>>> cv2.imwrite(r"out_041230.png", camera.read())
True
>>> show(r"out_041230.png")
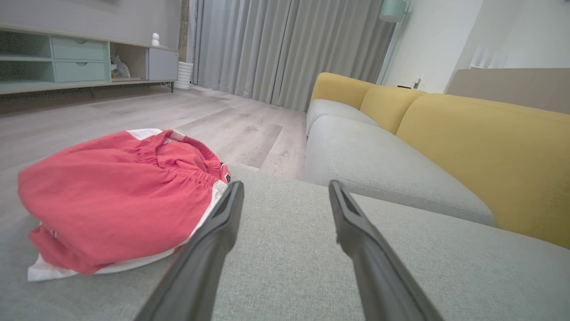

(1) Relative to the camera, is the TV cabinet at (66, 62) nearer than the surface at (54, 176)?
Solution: No.
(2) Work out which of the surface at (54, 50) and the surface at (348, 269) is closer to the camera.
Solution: surface at (348, 269)
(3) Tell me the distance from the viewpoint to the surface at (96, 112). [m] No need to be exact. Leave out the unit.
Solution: 1.55
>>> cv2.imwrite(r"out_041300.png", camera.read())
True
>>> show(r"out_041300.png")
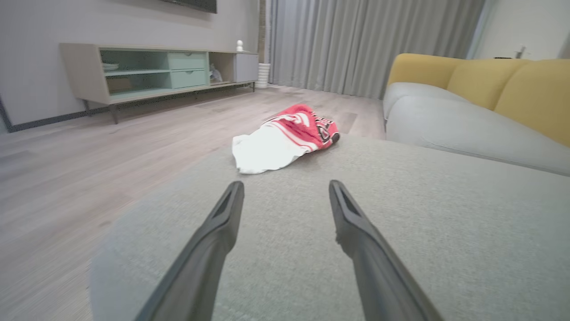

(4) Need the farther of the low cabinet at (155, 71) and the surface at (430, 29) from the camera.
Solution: surface at (430, 29)
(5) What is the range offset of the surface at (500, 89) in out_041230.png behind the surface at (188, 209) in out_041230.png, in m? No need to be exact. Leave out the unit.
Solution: 0.94
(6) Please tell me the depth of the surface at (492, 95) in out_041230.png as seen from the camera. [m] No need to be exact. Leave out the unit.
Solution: 1.20
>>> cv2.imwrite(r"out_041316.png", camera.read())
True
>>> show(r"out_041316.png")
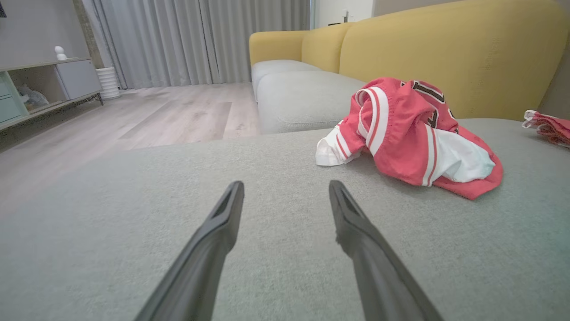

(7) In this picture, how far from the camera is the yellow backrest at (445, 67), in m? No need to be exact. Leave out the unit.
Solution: 0.72
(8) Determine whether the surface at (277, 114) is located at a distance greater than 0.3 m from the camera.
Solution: Yes.
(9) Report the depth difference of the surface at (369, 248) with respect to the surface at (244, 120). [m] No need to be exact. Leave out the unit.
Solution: -1.67
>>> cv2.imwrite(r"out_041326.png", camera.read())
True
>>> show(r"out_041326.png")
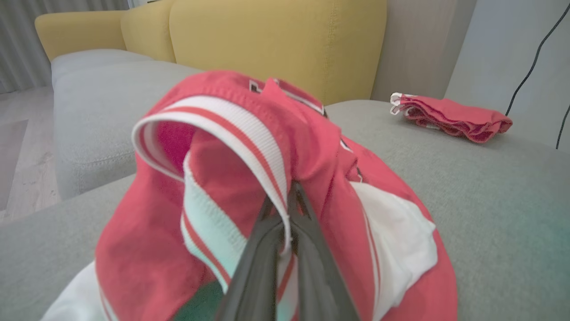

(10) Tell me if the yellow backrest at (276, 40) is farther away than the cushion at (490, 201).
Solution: Yes.
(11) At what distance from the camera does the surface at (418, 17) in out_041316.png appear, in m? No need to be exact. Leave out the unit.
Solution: 0.83
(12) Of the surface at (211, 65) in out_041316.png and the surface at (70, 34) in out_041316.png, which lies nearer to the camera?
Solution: surface at (70, 34) in out_041316.png
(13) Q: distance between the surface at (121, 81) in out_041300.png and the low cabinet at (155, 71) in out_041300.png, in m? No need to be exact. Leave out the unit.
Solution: 0.28
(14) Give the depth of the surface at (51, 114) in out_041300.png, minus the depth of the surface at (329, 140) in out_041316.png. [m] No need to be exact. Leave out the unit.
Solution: 1.08
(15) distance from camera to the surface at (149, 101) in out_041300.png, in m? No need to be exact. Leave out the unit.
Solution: 2.08
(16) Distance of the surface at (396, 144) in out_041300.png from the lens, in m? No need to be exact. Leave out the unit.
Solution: 0.47
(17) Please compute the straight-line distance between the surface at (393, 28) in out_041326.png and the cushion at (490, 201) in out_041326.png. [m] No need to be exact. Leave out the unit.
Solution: 0.71
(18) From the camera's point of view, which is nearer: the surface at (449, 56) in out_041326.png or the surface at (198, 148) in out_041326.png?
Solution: surface at (198, 148) in out_041326.png
